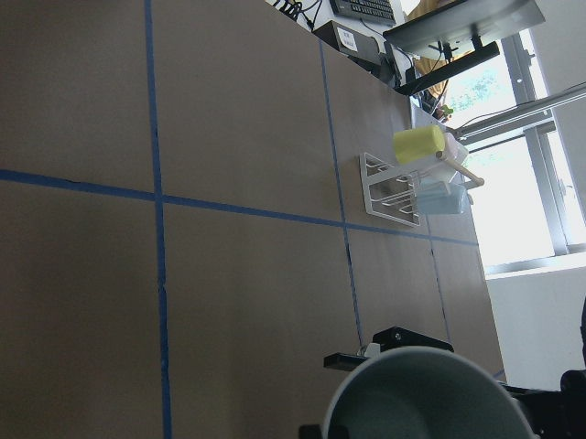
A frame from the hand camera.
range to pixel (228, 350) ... 20.6 in
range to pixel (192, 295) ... 19.8 in
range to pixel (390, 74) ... 51.2 in
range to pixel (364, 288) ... 31.4 in
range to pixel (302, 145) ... 29.4 in
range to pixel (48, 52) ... 17.0 in
